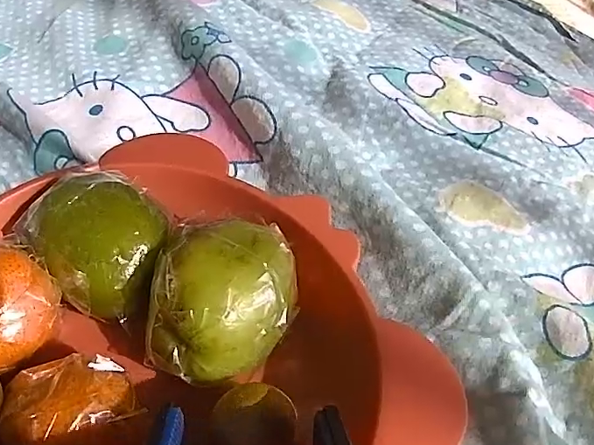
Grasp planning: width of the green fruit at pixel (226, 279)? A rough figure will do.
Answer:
approximately 39 mm
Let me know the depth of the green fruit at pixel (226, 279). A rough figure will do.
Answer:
approximately 139 mm
